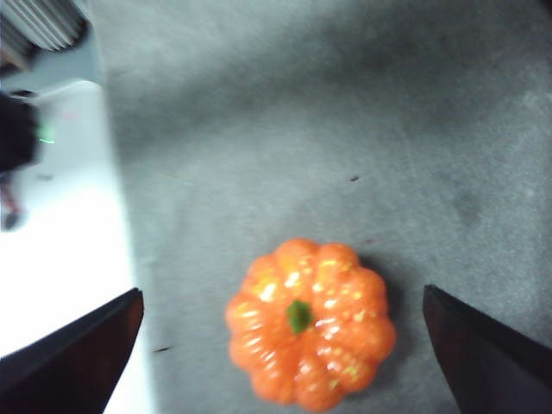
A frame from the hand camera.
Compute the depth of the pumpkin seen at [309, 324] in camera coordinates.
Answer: 18.1 cm.
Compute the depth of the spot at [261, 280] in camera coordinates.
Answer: 19.4 cm.
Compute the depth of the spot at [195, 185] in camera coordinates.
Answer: 27.0 cm.
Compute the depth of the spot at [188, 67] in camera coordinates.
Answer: 30.5 cm.
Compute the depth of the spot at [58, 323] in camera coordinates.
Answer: 25.2 cm.
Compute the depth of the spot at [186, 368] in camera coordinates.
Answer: 23.0 cm.
